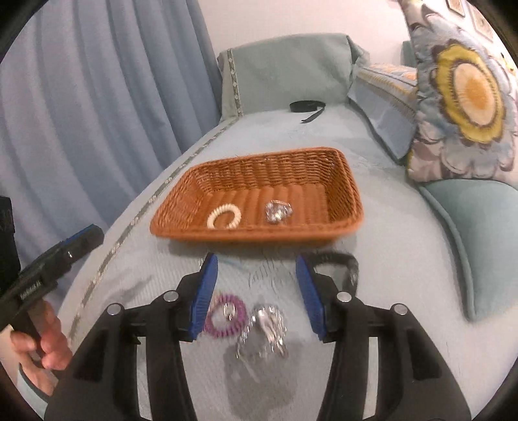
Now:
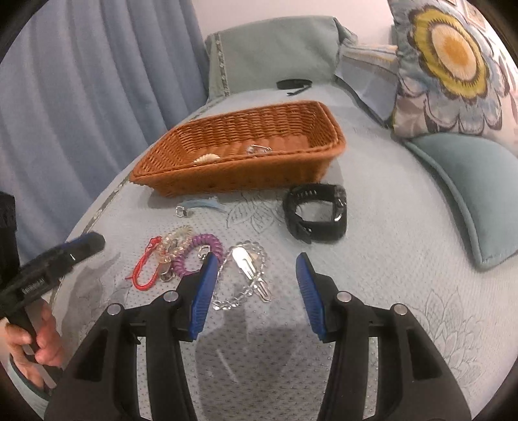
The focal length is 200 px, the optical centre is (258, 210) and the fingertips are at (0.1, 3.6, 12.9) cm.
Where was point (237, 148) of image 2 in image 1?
[256, 196]
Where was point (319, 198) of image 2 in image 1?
[333, 261]
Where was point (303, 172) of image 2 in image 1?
[322, 240]
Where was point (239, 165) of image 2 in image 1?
[262, 239]
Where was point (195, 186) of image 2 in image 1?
[217, 242]
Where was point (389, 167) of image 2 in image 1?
[401, 218]
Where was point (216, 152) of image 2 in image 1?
[235, 199]
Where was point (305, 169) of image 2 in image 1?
[323, 238]
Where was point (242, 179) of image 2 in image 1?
[263, 241]
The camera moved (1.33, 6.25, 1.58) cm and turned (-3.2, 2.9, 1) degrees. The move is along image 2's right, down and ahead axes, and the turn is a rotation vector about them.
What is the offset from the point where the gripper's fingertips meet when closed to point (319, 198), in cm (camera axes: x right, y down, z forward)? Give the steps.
Same point in image 1: (333, 261)
Lens distortion: too large to triangulate
Depth ≈ 21.5 cm
Right of the camera ≈ 6.8 cm
Down from the camera ≈ -1.4 cm
From the fingertips = (right, down, depth) - fingertips = (6.8, -1.4, 21.5) - (0.1, 3.6, 12.9) = (6.7, -5.0, 8.6) cm
Is that point where the fingertips would close? no
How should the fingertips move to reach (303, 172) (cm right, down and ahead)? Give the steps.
Same point in image 1: (322, 240)
Lens distortion: small
With the camera's turn undone = (322, 240) rotated by (3.2, -2.9, -1) degrees = (311, 227)
Disparity in y = 227 - 172 = 55 px
Pixels from centre = 227 - 210 = 17 px
Depth = (focal length × move down - pixels from centre × move ahead) / disparity = (200 × 6.25 - 17 × 1.58) / 55 = (1250 - 26.86) / 55 = 1223.14 / 55 = 22.2 cm
Right of the camera ≈ 5.2 cm
Down from the camera ≈ -4.3 cm
From the fingertips = (right, down, depth) - fingertips = (5.2, -4.3, 22.2) - (0.1, 3.6, 12.9) = (5.1, -7.9, 9.3) cm
Is that point where the fingertips would close? no
